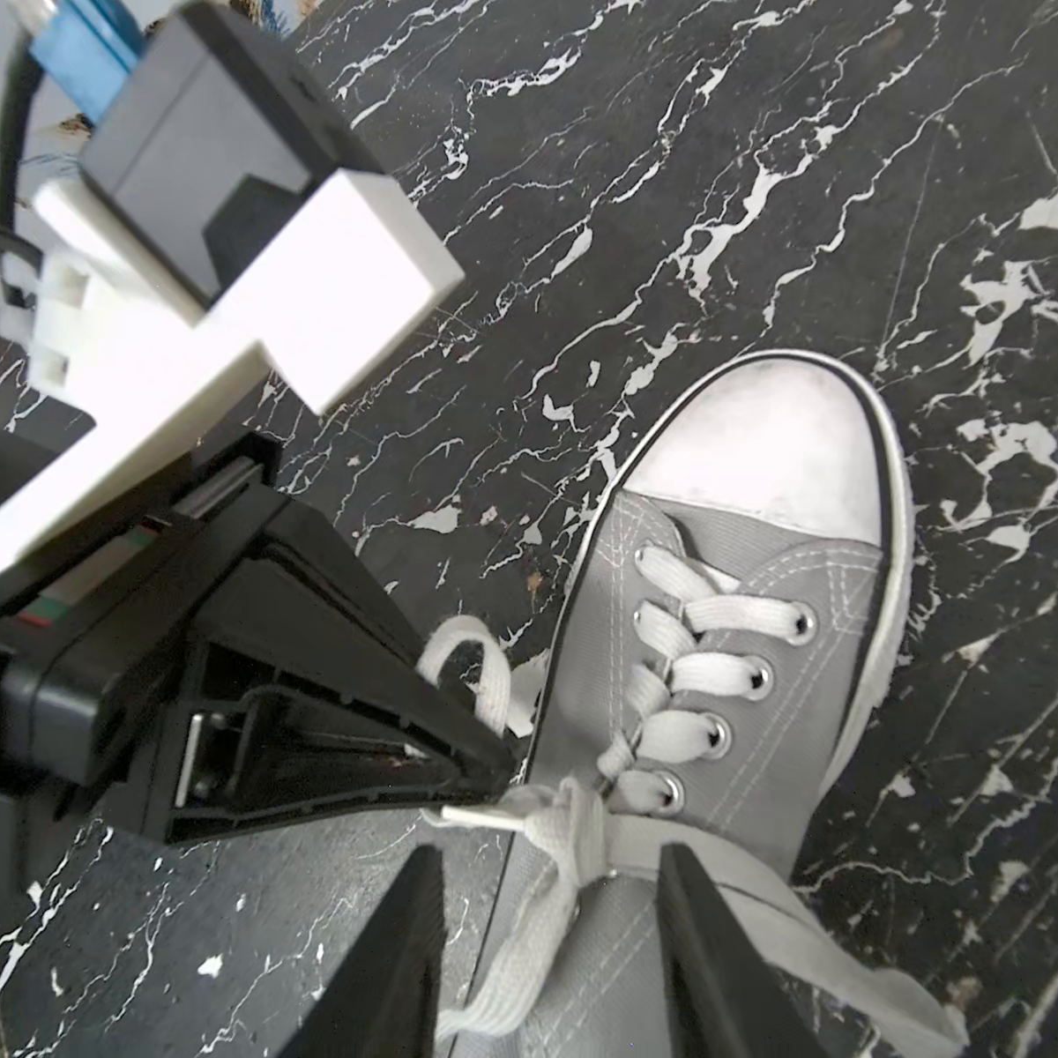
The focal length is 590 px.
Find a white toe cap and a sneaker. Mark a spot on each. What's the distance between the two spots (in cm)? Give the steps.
White toe cap: pixel (768, 450), depth: about 15.7 cm
Sneaker: pixel (733, 619), depth: about 14.3 cm
Gap across the image: about 4.2 cm
Depth gap = 15.7 - 14.3 = 1.4 cm
Straight-line distance = sqrt(gap across the image^2 + depth gap^2) = sqrt(4.2^2 + 1.4^2) = 4.4 cm
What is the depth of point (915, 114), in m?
0.232
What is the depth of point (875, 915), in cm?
15.1
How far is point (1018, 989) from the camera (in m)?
0.138
